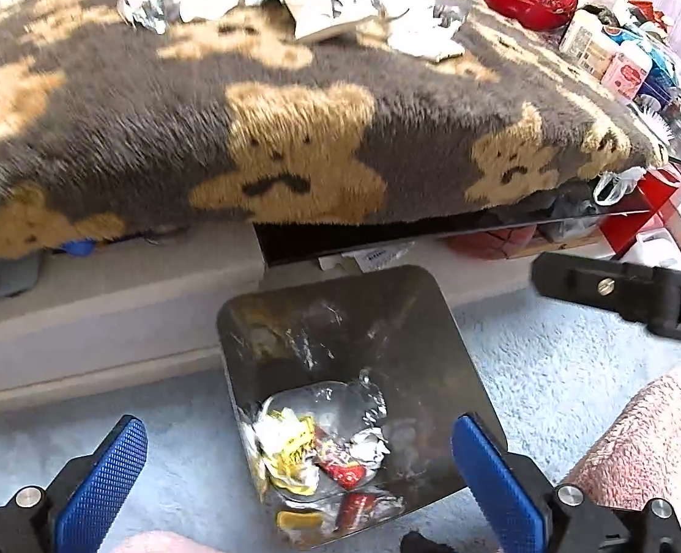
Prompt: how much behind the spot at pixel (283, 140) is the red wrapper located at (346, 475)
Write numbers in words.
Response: twenty-two centimetres

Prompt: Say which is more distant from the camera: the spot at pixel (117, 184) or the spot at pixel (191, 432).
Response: the spot at pixel (191, 432)

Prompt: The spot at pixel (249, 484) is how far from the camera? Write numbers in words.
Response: forty centimetres

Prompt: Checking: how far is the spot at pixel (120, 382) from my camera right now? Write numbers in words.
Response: forty-two centimetres

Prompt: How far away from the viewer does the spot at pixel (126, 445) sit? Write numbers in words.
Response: eight centimetres

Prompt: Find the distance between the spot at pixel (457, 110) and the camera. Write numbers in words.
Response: twenty-one centimetres

